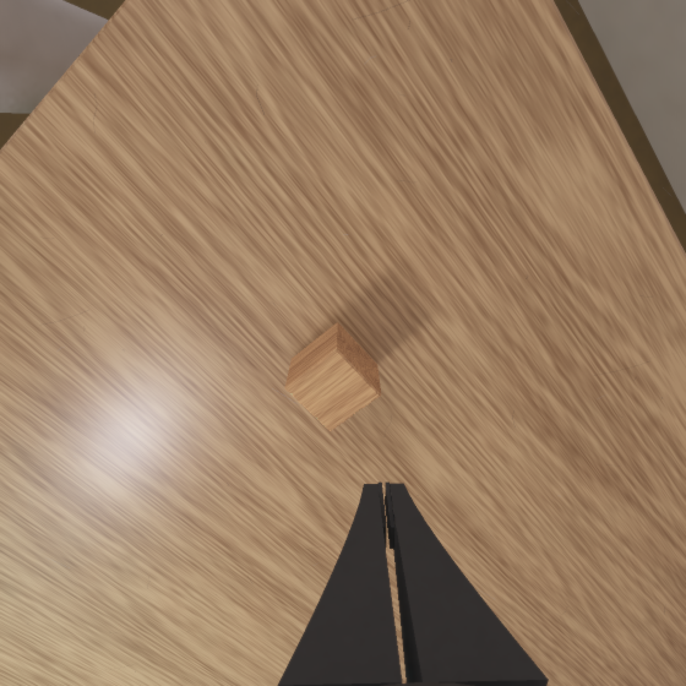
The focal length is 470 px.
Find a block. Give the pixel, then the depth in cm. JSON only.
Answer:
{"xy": [333, 377], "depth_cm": 24.6}

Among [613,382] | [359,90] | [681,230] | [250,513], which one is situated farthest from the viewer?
[681,230]

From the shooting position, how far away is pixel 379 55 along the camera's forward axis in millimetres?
216

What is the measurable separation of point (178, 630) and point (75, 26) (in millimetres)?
495

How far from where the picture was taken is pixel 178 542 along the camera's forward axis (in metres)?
0.348

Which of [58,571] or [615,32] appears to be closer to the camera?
[58,571]

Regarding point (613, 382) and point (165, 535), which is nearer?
point (613, 382)

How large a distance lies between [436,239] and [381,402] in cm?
10.6

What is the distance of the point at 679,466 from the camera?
1.035 ft

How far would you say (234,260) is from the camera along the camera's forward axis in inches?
10.13

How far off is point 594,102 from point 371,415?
20.5 cm

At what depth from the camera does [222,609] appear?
14.95 inches

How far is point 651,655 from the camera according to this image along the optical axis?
402 mm

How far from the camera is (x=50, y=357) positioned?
0.283m

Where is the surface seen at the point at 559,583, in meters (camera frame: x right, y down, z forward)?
(0.168, 0.187, 0.365)

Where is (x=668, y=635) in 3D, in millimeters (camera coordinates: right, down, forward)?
(270, 243, 390)

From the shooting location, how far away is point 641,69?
0.767m

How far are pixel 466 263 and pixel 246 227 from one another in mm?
120
